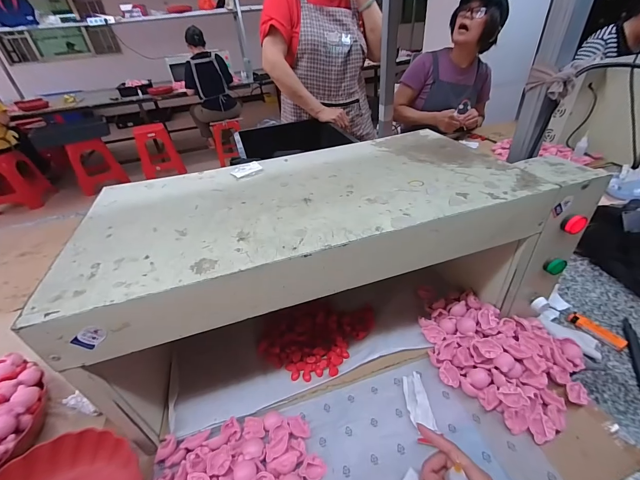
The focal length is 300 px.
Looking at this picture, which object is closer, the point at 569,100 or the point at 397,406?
the point at 397,406

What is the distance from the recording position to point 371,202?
1.217 feet

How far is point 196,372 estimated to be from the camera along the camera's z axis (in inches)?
19.59

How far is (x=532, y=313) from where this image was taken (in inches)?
20.58

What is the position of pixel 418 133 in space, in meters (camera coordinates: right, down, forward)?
(0.192, -0.208, 0.586)

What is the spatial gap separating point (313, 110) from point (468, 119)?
715 mm

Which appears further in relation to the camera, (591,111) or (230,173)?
(591,111)

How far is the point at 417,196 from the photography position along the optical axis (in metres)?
0.37

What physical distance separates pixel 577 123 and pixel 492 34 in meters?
0.54

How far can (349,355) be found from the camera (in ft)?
1.64

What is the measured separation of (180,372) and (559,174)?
632 millimetres

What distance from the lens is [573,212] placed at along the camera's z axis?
40.0 cm

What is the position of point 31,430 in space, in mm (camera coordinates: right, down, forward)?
(-421, 278, 439)

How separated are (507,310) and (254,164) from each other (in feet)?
1.60

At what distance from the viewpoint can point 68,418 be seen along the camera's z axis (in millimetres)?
484

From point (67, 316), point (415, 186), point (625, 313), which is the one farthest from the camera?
point (625, 313)

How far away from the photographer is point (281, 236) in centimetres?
32.9

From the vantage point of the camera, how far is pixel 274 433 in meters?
0.41

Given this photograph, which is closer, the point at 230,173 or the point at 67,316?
the point at 67,316

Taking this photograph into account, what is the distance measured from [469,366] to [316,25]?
1198 millimetres

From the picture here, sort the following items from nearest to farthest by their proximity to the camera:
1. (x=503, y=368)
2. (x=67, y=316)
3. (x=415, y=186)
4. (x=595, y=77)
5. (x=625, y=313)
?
(x=67, y=316) → (x=415, y=186) → (x=503, y=368) → (x=625, y=313) → (x=595, y=77)

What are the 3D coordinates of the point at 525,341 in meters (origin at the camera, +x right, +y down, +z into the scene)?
(0.332, 0.164, 0.479)

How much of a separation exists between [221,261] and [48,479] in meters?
0.40
